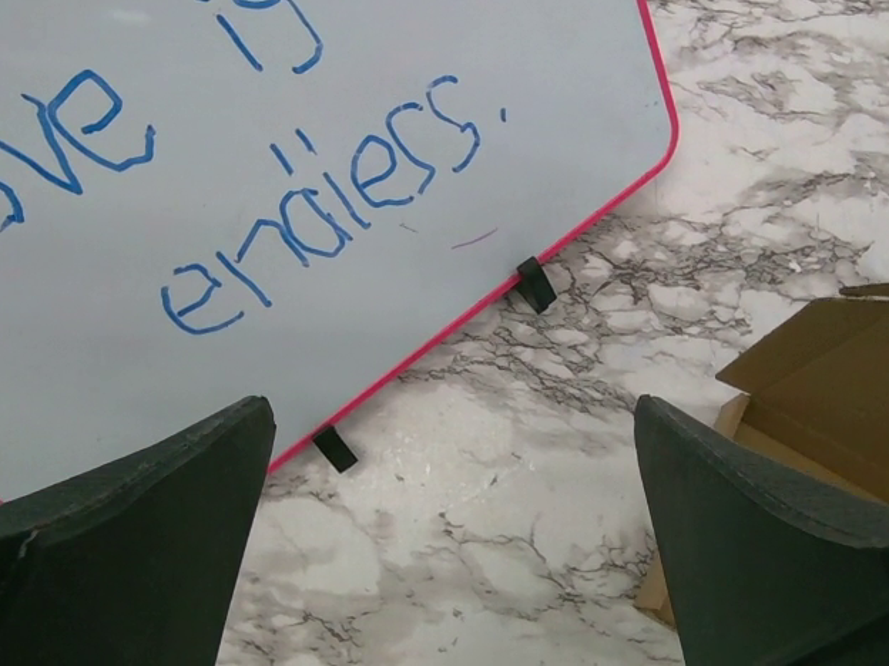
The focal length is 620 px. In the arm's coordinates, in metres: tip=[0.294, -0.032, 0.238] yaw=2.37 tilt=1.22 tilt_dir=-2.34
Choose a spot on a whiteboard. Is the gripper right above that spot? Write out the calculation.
Whiteboard: at (221, 181)
Spot straight below the gripper: (466, 496)
Gap right in the image ≈ -0.108 m
Gap up in the image ≈ 0.125 m
Image right, in the arm's axes = (cos(yaw), sin(yaw)) = (cos(2.37), sin(2.37)) = (-0.717, 0.697)
Image up, in the arm's axes = (-sin(yaw), cos(yaw)) = (-0.697, -0.717)
Move = gap right · image right + gap up · image up = -0.108 · (-0.717, 0.697) + 0.125 · (-0.697, -0.717) = (-0.010, -0.165) m
Target = tip + move = (0.294, -0.032) + (-0.010, -0.165) = (0.284, -0.197) m
Distance to move = √((-0.010)² + (-0.165)²) = 0.165 m
Lined up (within 0.02 m)? 0.165 ≥ 0.02, so no
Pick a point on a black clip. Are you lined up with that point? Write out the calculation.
Black clip: at (532, 288)
Spot straight below the gripper: (466, 496)
Gap right in the image ≈ 0.039 m
Gap up in the image ≈ 0.116 m
Image right, in the arm's axes = (cos(yaw), sin(yaw)) = (cos(2.37), sin(2.37)) = (-0.717, 0.697)
Image up, in the arm's axes = (-sin(yaw), cos(yaw)) = (-0.697, -0.717)
Move = gap right · image right + gap up · image up = 0.039 · (-0.717, 0.697) + 0.116 · (-0.697, -0.717) = (-0.109, -0.056) m
Target = tip + move = (0.294, -0.032) + (-0.109, -0.056) = (0.185, -0.088) m
Distance to move = √((-0.109)² + (-0.056)²) = 0.123 m
Lined up (within 0.02 m)? 0.123 ≥ 0.02, so no
